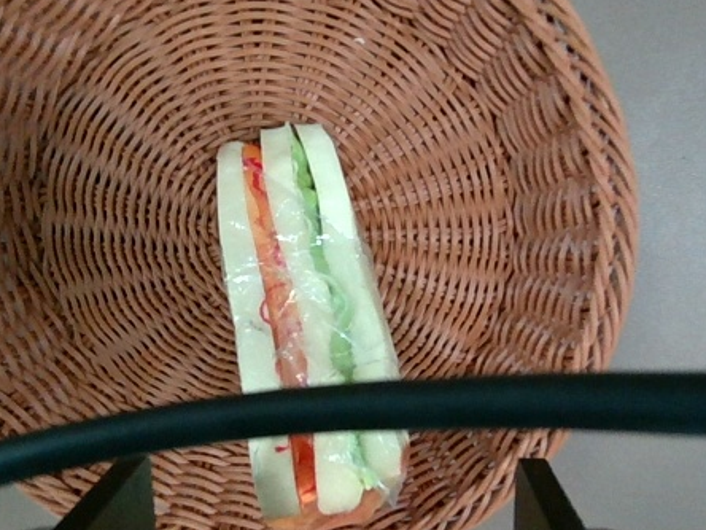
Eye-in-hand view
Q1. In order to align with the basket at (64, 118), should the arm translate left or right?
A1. Left

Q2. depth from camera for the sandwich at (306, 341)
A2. 7.9 inches

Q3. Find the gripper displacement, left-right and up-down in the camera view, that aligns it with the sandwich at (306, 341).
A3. 0.5 inches left, then 0.9 inches up

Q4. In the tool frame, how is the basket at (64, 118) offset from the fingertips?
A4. 5.0 inches left, then 3.9 inches up, then 4.9 inches forward

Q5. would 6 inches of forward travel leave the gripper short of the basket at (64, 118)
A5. No

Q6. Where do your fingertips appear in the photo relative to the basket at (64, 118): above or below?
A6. Below

